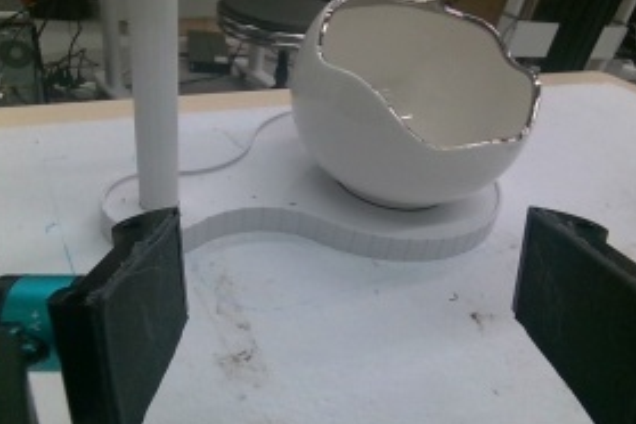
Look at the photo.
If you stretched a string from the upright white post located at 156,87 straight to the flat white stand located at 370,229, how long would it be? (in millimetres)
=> 129
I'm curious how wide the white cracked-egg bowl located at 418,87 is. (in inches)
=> 4.9
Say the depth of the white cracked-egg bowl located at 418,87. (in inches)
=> 13.0
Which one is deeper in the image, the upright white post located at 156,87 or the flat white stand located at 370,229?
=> flat white stand
